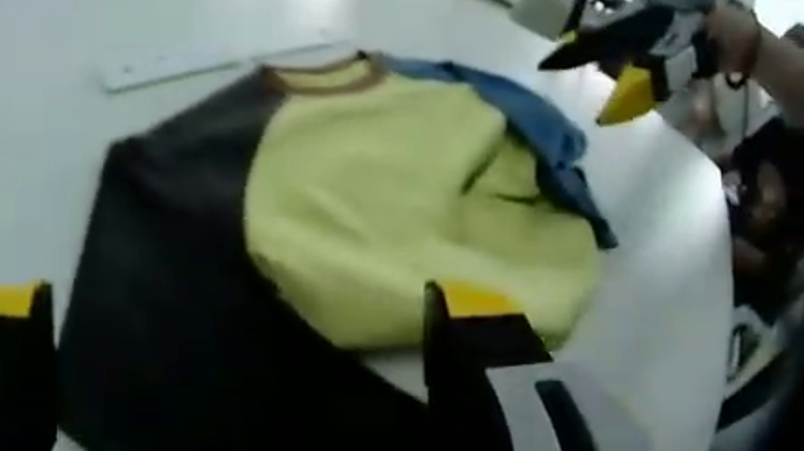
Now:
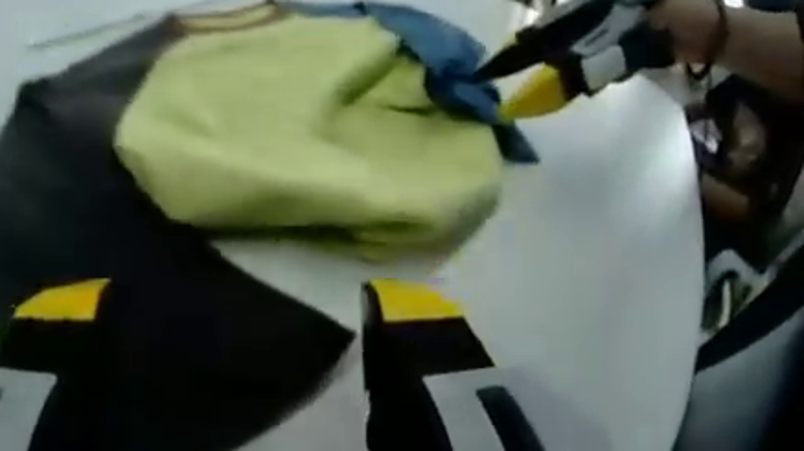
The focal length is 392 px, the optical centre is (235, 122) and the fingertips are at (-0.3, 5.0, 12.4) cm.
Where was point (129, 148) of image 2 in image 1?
[263, 251]
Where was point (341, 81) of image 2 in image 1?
[460, 168]
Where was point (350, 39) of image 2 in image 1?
[458, 114]
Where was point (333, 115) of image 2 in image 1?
[456, 208]
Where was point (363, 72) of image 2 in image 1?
[476, 157]
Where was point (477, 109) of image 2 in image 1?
[577, 200]
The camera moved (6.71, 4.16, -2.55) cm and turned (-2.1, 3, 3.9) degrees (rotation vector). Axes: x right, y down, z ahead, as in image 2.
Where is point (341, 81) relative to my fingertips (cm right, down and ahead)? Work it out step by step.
In image 1: (460, 168)
Lens distortion: too large to triangulate
Depth ≈ 27.0 cm
Right of the camera ≈ 7.5 cm
Down from the camera ≈ -2.9 cm
Offset = (right, down, depth) − fingertips = (7.5, -2.9, 27.0) − (-0.3, 5.0, 12.4) = (7.8, -7.9, 14.6) cm
Would closing now pinch that exact spot? no
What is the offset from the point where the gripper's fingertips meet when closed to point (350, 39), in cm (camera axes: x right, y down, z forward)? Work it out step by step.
In image 1: (458, 114)
Lens distortion: too large to triangulate
Depth ≈ 33.8 cm
Right of the camera ≈ 10.4 cm
Down from the camera ≈ -7.5 cm
Offset = (right, down, depth) − fingertips = (10.4, -7.5, 33.8) − (-0.3, 5.0, 12.4) = (10.7, -12.5, 21.4) cm
Would closing now pinch that exact spot? no
